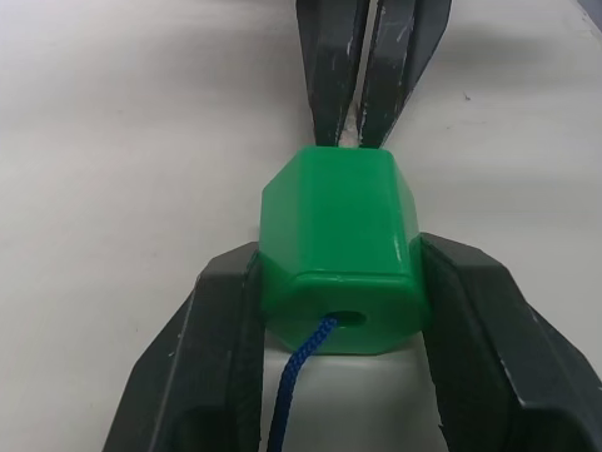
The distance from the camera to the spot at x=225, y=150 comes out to 12 cm.
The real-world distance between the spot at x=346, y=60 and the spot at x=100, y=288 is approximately 7 cm.
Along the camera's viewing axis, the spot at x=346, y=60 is 11 cm out.
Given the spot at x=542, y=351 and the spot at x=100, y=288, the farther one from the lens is the spot at x=100, y=288.
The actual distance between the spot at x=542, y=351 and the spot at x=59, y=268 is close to 9 cm.
